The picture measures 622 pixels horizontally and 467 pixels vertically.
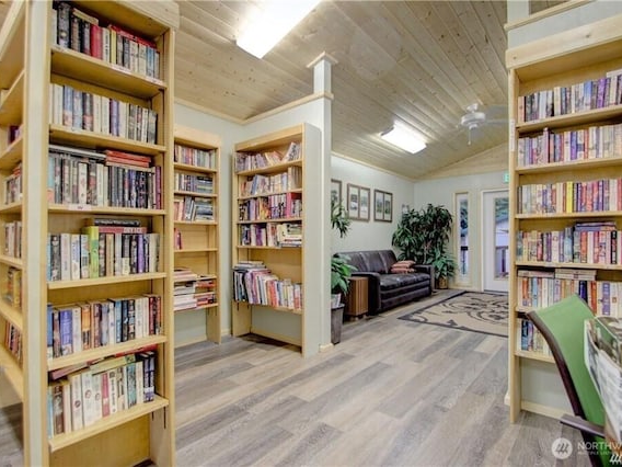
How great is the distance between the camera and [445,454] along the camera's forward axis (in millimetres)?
1757

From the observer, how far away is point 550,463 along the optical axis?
170 centimetres

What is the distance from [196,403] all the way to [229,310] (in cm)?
157

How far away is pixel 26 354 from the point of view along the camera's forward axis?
1.26 meters

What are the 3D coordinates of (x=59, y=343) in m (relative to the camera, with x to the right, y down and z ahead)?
(-1.03, 0.45, 1.36)

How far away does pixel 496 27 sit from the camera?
10.6 ft

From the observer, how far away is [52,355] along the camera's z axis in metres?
1.33

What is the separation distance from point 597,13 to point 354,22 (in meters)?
1.66

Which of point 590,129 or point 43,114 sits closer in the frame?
point 43,114

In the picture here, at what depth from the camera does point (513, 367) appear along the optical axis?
211cm

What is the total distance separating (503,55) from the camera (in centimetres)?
367

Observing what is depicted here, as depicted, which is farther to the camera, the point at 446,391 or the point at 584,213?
the point at 446,391

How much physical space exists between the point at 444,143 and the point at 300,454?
18.4ft

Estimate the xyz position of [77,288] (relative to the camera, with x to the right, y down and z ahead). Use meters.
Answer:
(-1.08, 0.26, 1.53)

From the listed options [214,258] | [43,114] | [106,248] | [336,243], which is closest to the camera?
[43,114]

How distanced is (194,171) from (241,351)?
1.89 meters

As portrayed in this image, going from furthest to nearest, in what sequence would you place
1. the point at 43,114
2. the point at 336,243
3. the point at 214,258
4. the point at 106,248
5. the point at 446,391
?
the point at 336,243, the point at 214,258, the point at 446,391, the point at 106,248, the point at 43,114

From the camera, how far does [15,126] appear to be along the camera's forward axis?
1941 mm

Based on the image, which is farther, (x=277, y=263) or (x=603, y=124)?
(x=277, y=263)

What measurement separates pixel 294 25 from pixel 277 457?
2.98m

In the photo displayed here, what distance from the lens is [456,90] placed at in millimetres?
4259

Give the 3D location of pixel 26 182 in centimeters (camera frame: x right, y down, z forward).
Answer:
(-107, -19, 125)

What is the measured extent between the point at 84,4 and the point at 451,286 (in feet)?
23.6
